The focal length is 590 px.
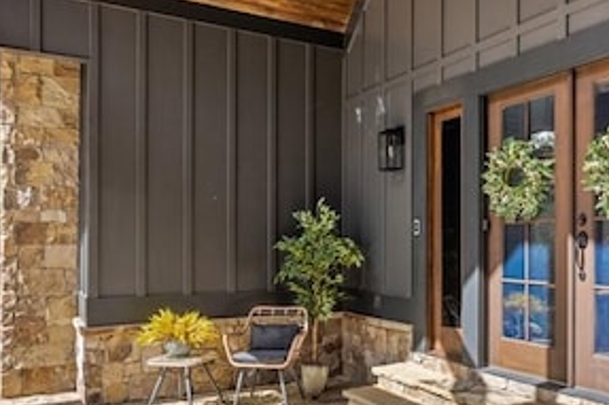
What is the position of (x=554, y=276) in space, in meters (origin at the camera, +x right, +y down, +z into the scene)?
(1.68, 0.50, 3.78)

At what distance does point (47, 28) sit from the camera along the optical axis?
17.0ft

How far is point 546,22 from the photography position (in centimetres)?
387

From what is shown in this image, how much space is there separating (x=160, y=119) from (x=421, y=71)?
238cm

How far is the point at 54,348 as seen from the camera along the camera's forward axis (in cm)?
585

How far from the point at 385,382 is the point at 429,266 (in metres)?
1.04

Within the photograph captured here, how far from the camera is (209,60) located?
5736 millimetres

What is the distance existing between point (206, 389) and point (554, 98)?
3.91 m

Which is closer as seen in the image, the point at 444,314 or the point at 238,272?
the point at 444,314

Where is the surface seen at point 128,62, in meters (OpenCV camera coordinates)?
(-1.53, -1.22, 5.45)

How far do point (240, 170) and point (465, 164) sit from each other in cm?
226

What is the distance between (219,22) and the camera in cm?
577

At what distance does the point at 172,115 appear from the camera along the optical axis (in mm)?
5581

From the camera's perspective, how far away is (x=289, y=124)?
19.7 ft

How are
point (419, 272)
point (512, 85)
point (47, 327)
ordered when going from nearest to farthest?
point (512, 85) → point (419, 272) → point (47, 327)

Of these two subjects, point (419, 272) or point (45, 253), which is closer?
point (419, 272)

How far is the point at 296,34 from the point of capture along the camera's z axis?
6089 mm

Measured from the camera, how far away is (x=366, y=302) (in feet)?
18.5

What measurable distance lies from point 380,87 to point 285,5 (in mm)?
1295

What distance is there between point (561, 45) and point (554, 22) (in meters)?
0.18

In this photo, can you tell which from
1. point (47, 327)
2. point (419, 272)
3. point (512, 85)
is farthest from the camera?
point (47, 327)

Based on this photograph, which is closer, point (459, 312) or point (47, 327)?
point (459, 312)

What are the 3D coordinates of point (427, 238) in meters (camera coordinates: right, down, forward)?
(1.05, 0.31, 4.88)
